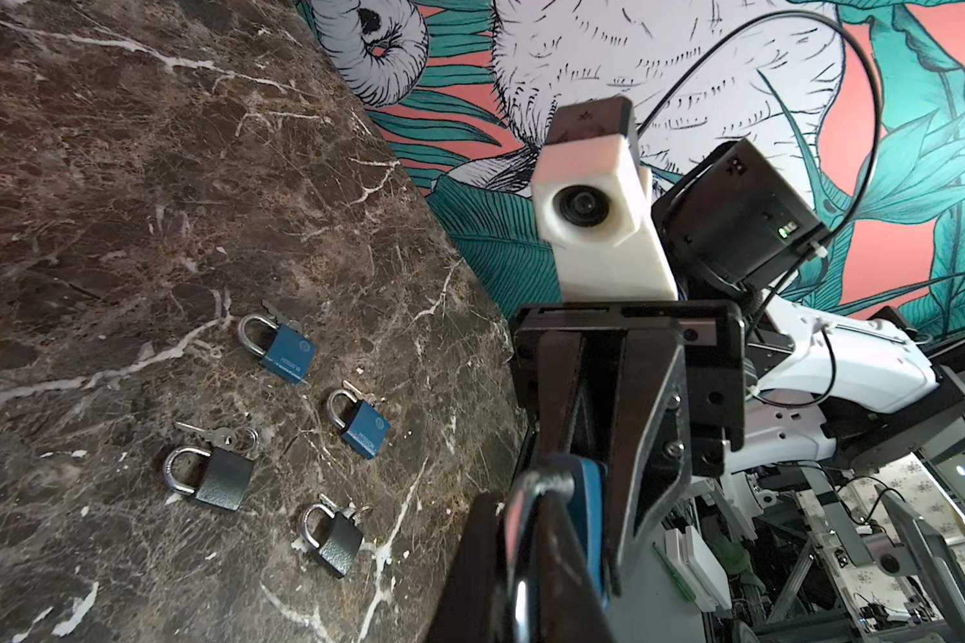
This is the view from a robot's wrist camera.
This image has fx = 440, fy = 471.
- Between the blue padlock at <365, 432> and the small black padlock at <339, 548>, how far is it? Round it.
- around 9 centimetres
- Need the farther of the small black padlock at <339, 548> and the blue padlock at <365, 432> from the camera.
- the blue padlock
